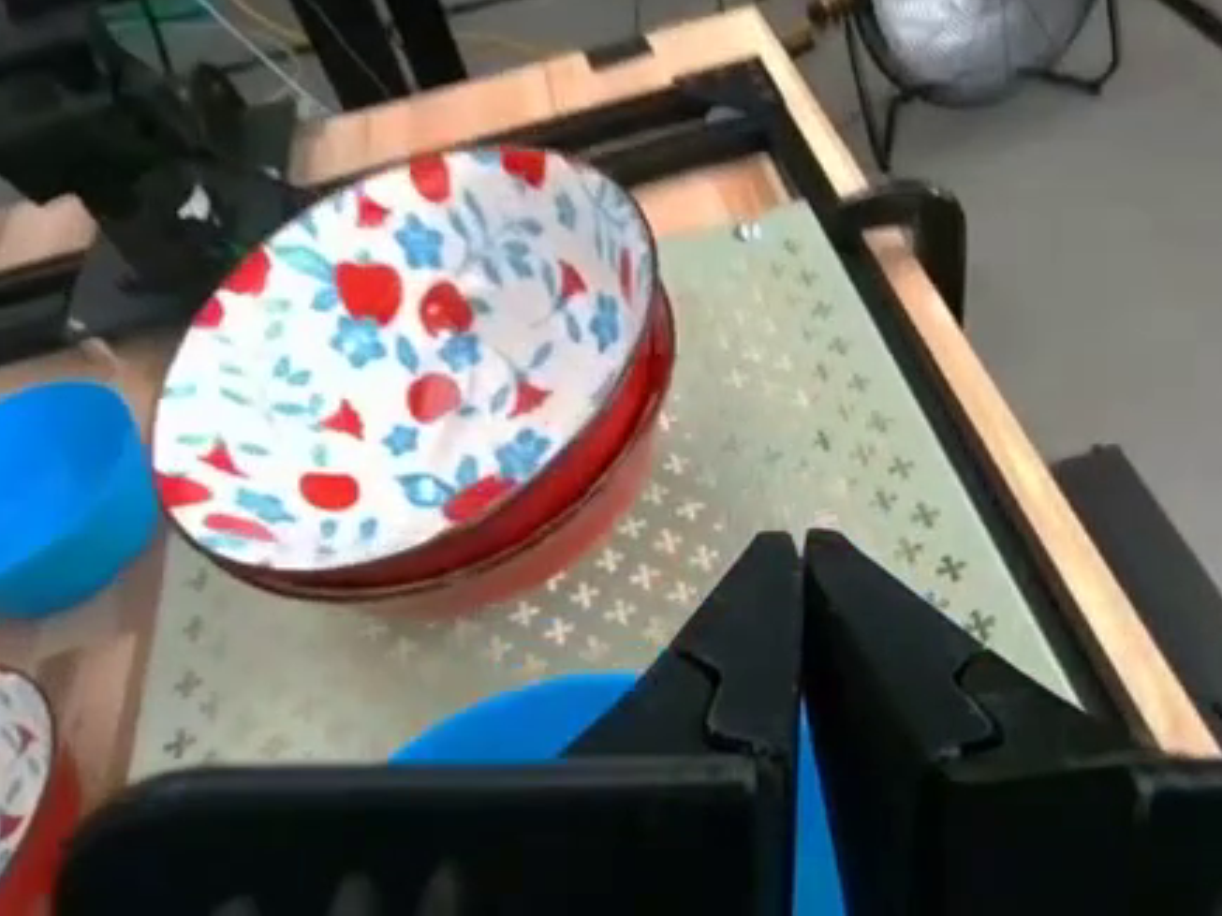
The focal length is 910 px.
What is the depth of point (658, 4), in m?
2.659
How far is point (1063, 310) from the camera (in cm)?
163.2
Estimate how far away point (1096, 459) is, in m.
0.790
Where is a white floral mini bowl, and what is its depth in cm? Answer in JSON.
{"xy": [400, 366], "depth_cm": 25.0}
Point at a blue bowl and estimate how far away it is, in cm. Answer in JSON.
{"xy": [18, 509], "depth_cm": 45.3}
